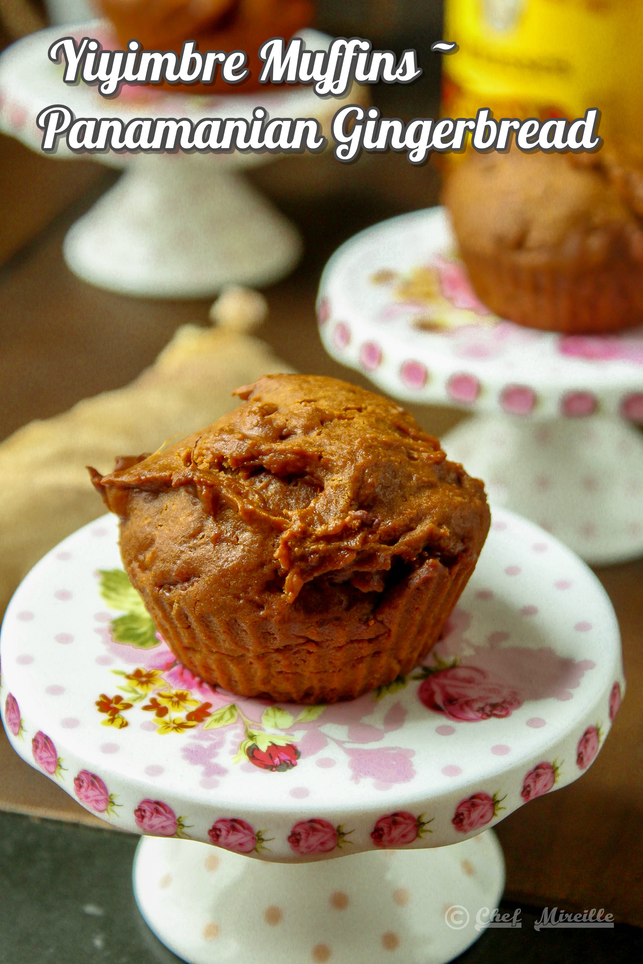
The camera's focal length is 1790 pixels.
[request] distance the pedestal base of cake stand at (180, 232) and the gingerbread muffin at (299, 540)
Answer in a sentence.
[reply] distance from the pedestal base of cake stand at (180, 232) to the gingerbread muffin at (299, 540) is roughly 35.0 cm
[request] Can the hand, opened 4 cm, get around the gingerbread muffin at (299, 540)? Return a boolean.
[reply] False
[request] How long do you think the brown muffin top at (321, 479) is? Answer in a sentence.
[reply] The estimated length of the brown muffin top at (321, 479) is 7.2 cm.
